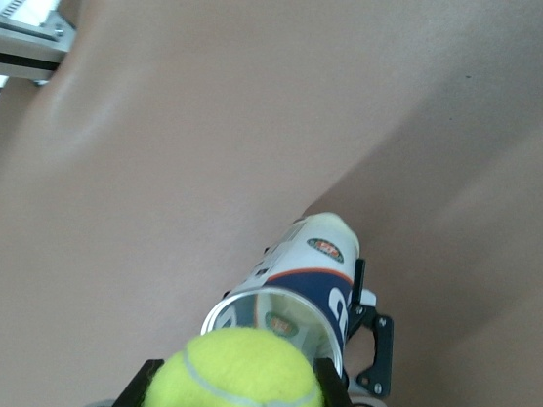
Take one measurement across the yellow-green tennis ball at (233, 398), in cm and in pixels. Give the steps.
Physical size ≈ 5.9 cm
Edges: (146, 398), (322, 398)
Size in pixels = 322 - 146 = 176 px
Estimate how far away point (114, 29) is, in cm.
36.9
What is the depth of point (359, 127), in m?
0.340
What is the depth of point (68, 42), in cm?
38.5
